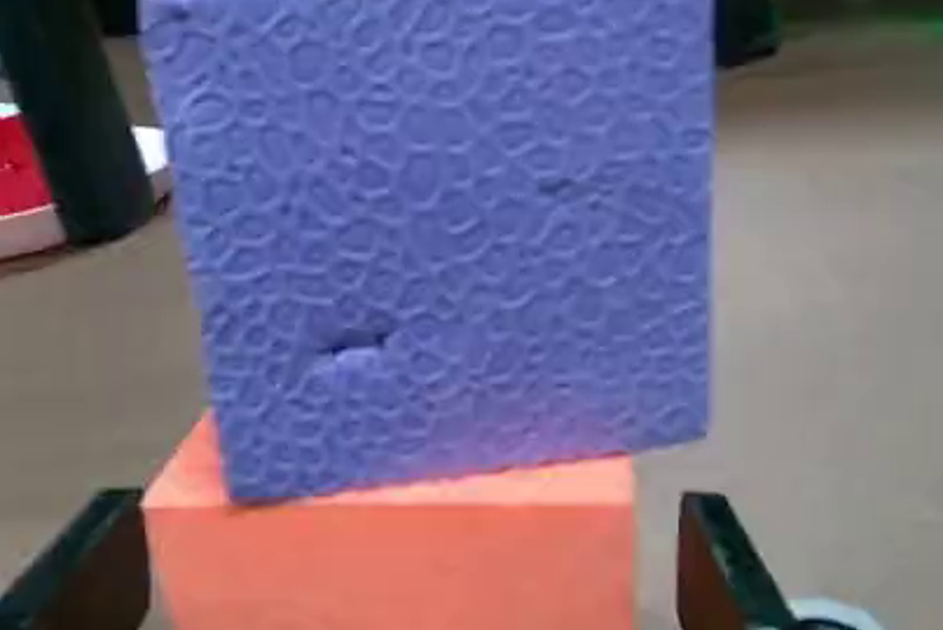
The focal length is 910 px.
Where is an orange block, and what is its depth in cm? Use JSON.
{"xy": [445, 619], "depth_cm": 11.1}
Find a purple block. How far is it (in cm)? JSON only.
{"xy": [445, 148], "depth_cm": 9.6}
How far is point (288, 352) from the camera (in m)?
0.101
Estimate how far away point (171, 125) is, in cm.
9.1
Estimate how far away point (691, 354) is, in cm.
10.8
